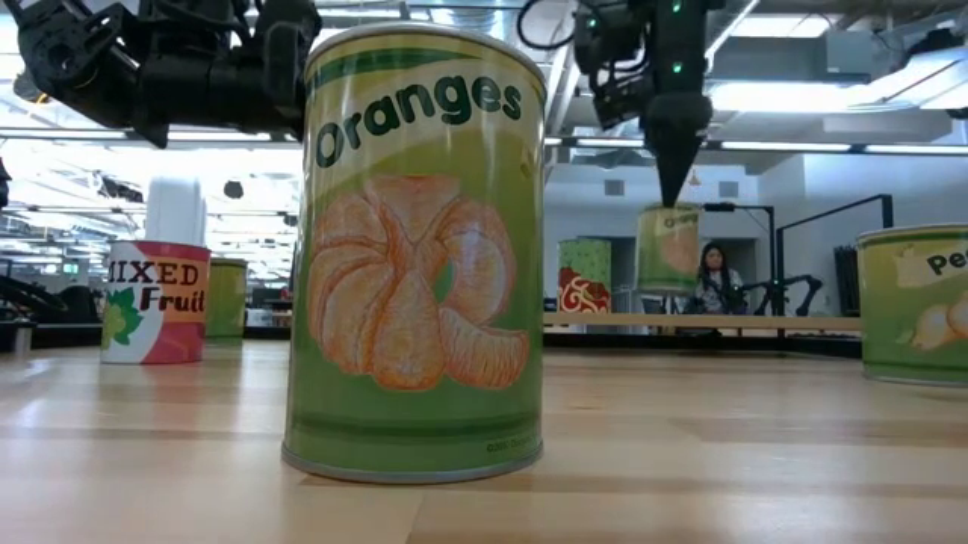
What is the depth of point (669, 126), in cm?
49.3
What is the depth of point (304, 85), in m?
0.36
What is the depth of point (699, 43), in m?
0.49
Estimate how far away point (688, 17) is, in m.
0.49
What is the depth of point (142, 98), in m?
0.38
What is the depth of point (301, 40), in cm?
32.3
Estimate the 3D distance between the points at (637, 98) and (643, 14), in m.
0.10
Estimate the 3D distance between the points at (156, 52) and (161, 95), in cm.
3.5
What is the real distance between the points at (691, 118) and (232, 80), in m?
0.38
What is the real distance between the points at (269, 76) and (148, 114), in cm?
13.3
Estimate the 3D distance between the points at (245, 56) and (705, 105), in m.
0.38
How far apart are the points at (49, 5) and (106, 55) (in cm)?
6.9
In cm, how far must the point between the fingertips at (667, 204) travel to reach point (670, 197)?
1.1
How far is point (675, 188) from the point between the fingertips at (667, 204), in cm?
2.1
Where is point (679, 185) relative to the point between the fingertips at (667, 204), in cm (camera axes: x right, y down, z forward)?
0.7, -1.9, -1.6
